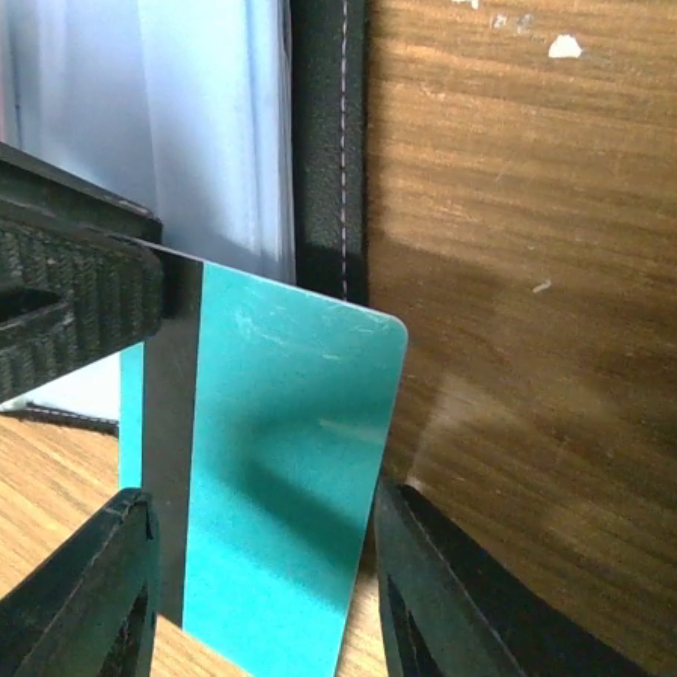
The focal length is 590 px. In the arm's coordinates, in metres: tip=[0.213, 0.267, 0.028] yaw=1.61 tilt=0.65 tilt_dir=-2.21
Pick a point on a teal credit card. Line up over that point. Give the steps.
Teal credit card: pixel (257, 401)
Spot straight below the gripper: (286, 506)
Offset right in the picture ≈ -0.004 m
Offset up in the picture ≈ 0.019 m
Picture right, in the arm's axes = (cos(yaw), sin(yaw)) = (cos(1.61), sin(1.61)) = (-0.039, 0.999)
Picture up, in the arm's axes = (-sin(yaw), cos(yaw)) = (-0.999, -0.039)
Move = offset right × picture right + offset up × picture up = -0.004 × (-0.039, 0.999) + 0.019 × (-0.999, -0.039) = (-0.019, -0.005) m
Target = tip + move = (0.213, 0.267) + (-0.019, -0.005) = (0.194, 0.262) m
Distance to move = √((-0.019)² + (-0.005)²) = 0.01965 m
Lined up to begin with (within 0.02 m)? 0.01965 < 0.02, so yes
